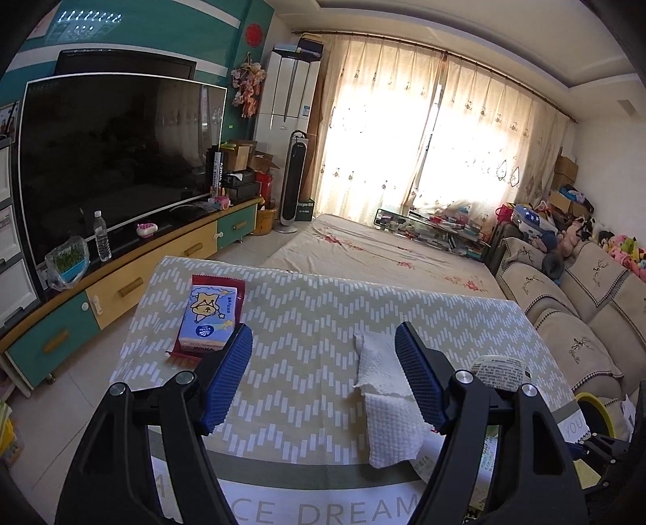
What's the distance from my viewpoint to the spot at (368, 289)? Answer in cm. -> 33.2 centimeters
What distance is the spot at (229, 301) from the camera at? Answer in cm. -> 24.9 centimeters
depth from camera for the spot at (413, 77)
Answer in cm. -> 192.9 centimeters
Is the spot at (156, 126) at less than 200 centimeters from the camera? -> yes
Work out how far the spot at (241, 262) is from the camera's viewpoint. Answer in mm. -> 1671 millimeters
